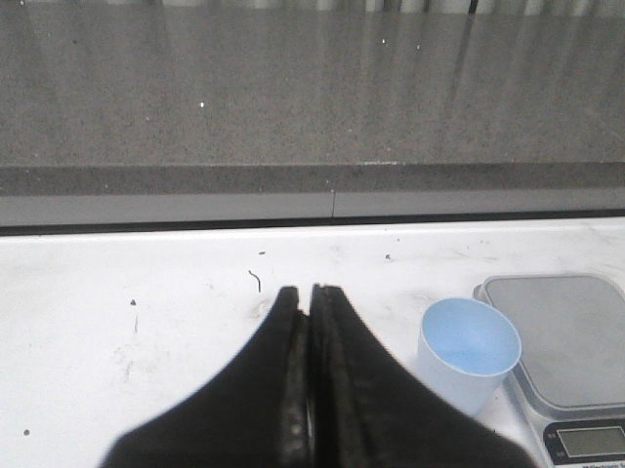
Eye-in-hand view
**The scale @ (562, 336) — depth? Tell me briefly.**
The scale @ (562, 336) lies at roughly 432 mm from the camera.

**How much more distant from the viewpoint is the spot at pixel (406, 306) than the cup @ (469, 352)? Answer in a sentence.**
The spot at pixel (406, 306) sits deeper in the scene than the cup @ (469, 352), by 75 mm.

**Answer this for the image: the spot at pixel (590, 156) closer to the camera than the spot at pixel (316, 374)? Write 1 for yes and 0 for no.**
0

